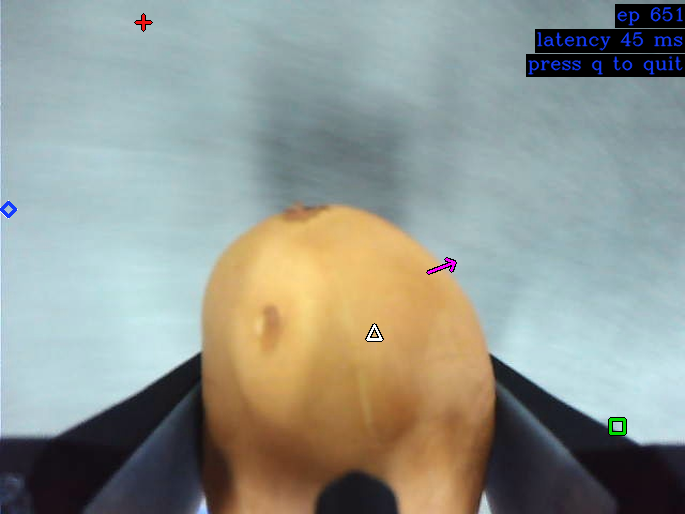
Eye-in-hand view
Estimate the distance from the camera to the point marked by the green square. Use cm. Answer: About 17.0 centimeters.
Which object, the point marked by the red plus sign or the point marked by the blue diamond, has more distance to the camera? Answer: The point marked by the blue diamond.
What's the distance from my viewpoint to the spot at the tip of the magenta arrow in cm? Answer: About 15.2 centimeters.
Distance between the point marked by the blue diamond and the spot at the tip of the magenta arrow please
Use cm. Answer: About 14.7 centimeters.
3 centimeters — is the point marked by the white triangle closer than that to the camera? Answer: No.
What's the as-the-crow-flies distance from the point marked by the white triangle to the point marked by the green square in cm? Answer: About 13.9 centimeters.
